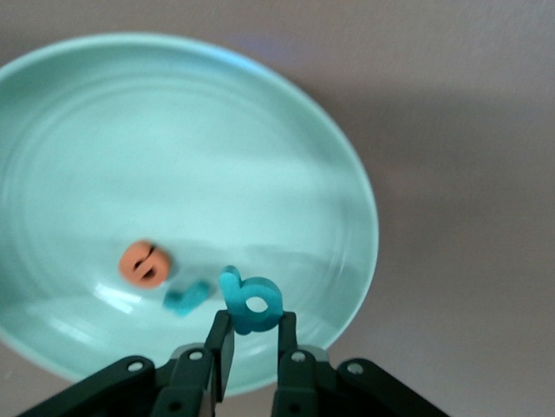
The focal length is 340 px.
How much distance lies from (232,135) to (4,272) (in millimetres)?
137

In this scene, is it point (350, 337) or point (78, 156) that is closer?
point (78, 156)

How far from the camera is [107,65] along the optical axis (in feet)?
0.42

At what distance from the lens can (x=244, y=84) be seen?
0.445 ft

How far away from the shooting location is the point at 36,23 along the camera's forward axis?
13.5 cm

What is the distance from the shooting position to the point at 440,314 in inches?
8.76

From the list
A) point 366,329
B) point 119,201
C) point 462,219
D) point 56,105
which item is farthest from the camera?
point 366,329

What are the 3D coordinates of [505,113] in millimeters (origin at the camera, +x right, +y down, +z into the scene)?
(111, -47, 163)

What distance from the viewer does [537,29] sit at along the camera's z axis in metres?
0.15

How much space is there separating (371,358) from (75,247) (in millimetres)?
203

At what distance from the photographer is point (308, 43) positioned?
144 mm

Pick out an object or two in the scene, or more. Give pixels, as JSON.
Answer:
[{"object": "teal letter", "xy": [250, 301]}]

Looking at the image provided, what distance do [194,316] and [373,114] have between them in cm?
15.2

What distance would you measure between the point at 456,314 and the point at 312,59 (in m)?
0.19

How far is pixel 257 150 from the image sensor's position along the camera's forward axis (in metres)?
0.16

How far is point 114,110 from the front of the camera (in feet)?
0.47

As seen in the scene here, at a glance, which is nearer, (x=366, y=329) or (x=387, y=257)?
(x=387, y=257)

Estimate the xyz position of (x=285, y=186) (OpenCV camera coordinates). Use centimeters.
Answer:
(0.3, -1.2, 16.7)
